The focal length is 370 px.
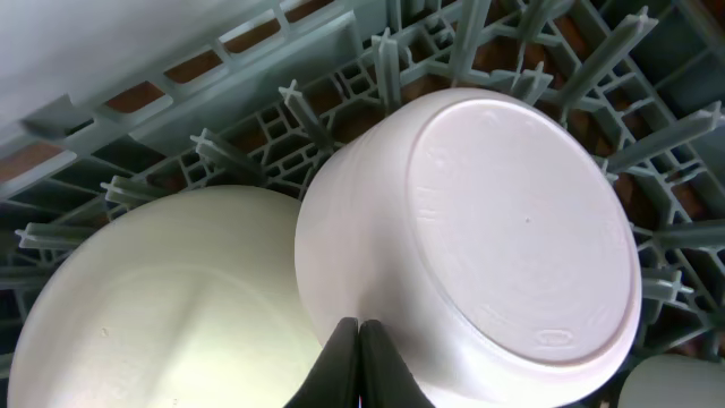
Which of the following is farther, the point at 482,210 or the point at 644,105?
the point at 644,105

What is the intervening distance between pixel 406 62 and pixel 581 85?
11.4 centimetres

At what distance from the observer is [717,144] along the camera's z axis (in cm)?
21.1

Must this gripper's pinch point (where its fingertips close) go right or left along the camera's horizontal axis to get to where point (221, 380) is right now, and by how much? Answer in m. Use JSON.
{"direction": "left", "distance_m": 0.057}

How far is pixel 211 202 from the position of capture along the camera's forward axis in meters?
0.18

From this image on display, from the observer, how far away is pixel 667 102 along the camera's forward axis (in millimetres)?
232

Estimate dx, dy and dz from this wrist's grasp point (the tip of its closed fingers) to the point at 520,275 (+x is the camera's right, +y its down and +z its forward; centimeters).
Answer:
(4.4, -1.5, 0.5)

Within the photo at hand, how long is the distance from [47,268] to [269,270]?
0.749ft

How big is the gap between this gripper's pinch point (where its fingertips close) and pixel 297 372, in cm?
7.5

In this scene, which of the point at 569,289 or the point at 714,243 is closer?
the point at 569,289

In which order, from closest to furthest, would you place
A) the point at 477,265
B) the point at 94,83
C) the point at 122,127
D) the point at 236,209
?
the point at 477,265
the point at 236,209
the point at 94,83
the point at 122,127

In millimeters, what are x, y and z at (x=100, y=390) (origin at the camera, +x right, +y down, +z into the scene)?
(-110, 79, 154)

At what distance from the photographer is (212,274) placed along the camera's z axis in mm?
160

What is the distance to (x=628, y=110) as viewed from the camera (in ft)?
0.77

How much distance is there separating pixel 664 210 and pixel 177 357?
28.4 cm

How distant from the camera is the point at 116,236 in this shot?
17.2 cm

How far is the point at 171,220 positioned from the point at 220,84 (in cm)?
10.1

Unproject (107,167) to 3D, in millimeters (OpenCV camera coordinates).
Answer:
(-174, -25, 252)

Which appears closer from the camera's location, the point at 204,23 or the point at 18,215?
the point at 204,23

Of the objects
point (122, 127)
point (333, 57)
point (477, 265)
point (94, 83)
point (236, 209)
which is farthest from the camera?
point (333, 57)

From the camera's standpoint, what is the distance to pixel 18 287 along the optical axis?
270mm

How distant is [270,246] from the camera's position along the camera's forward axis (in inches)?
6.60

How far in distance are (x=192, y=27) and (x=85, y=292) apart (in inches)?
5.61

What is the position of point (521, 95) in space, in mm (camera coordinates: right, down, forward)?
(84, -55, 189)

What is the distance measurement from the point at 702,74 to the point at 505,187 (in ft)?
0.62

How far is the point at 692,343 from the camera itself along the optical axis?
219 mm

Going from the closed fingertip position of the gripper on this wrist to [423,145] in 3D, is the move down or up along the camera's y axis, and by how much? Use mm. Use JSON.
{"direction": "up", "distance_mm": 51}
